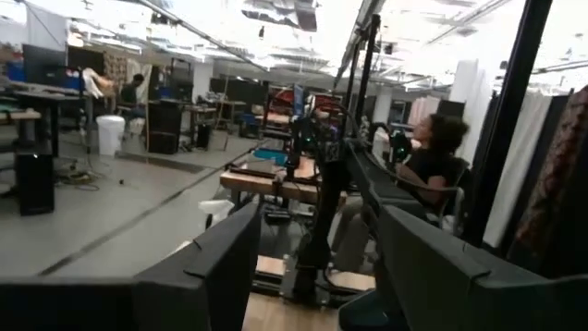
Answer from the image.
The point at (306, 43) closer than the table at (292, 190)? nope
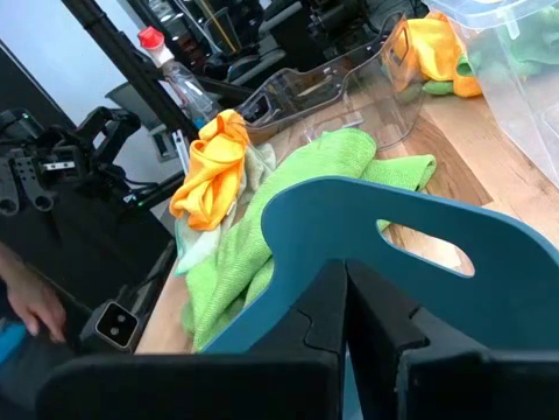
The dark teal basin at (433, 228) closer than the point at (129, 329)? yep
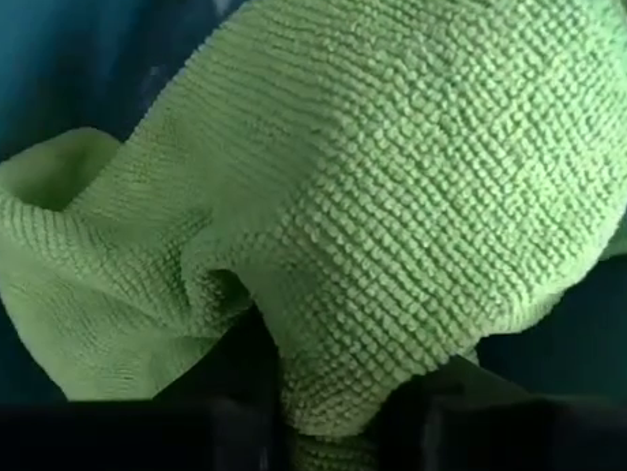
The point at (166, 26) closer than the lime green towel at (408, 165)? nope
